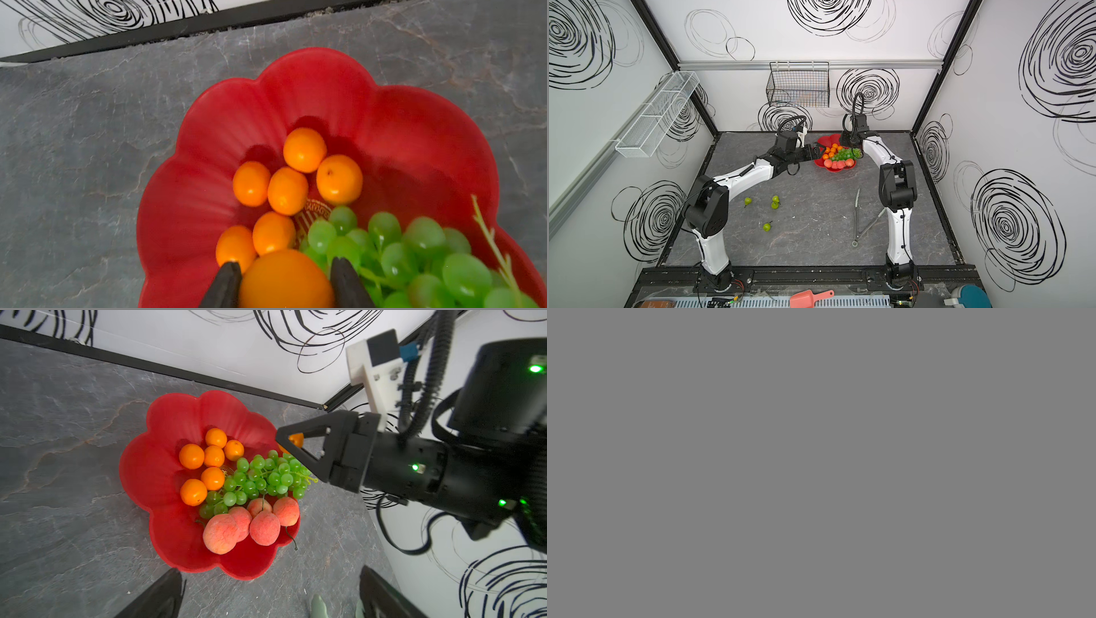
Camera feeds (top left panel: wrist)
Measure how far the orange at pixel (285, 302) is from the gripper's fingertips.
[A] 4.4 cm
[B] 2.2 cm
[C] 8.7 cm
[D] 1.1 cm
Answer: B
